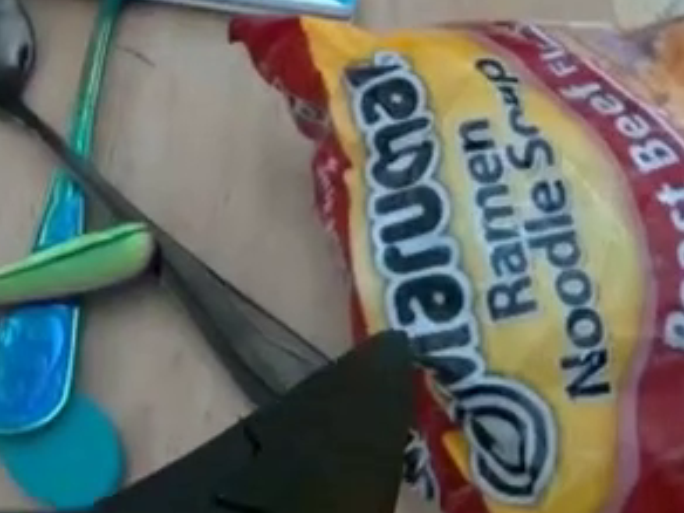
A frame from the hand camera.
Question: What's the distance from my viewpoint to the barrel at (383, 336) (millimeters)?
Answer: not found

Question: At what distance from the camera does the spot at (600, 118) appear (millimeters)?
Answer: approximately 132 millimetres

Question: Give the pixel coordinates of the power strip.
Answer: not in the image

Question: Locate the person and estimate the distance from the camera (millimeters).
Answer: not found

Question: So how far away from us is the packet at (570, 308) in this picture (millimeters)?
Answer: approximately 119 millimetres

